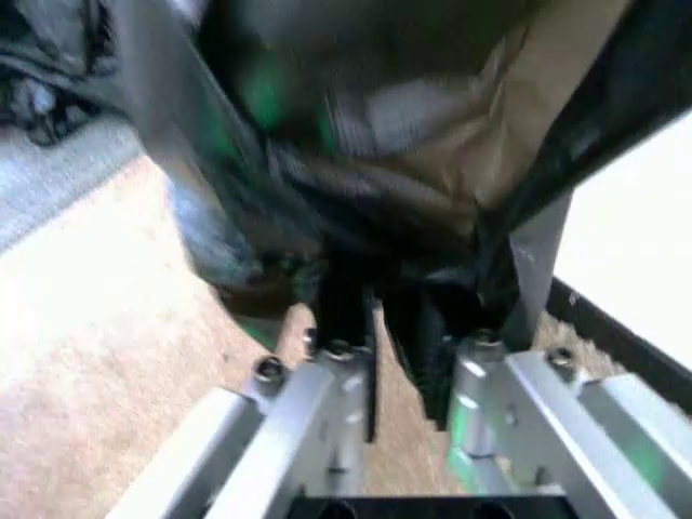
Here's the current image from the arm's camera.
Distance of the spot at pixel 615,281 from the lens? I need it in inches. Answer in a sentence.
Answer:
The camera is separated from the spot at pixel 615,281 by 18.4 in.
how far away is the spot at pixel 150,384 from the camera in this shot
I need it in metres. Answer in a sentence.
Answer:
The spot at pixel 150,384 sits 0.494 m from the camera.
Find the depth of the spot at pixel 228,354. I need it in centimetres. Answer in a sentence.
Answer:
The spot at pixel 228,354 sits 52.8 cm from the camera.
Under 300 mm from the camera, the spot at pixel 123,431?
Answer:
No.
